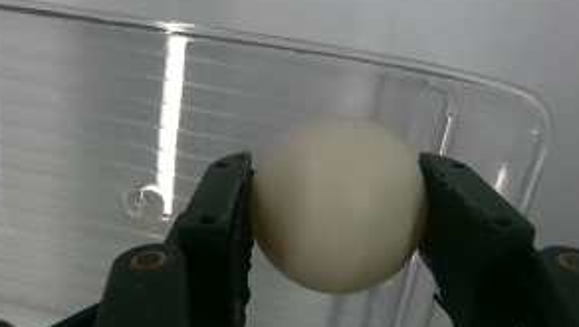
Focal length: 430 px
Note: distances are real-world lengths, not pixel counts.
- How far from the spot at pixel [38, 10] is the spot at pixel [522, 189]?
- approx. 8.8 inches
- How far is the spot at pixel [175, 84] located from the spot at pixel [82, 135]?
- approx. 2.1 inches
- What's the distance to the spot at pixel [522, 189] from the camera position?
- approx. 7.2 inches
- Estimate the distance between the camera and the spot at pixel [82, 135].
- approx. 8.0 inches
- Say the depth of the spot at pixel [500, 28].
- approx. 6.5 inches
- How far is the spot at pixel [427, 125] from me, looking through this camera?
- approx. 7.1 inches
